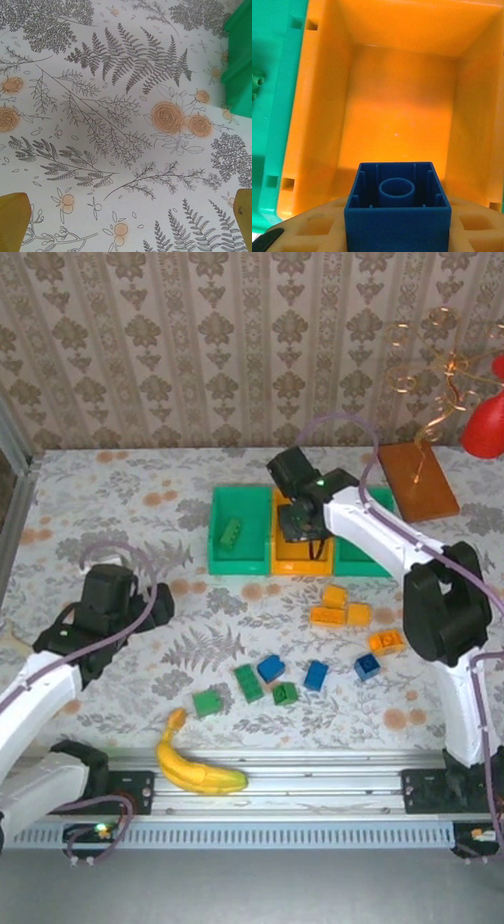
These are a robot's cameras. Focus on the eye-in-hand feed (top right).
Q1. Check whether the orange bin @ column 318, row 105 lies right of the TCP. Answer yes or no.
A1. No.

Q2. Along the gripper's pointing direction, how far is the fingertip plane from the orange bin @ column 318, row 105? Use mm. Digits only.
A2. 47

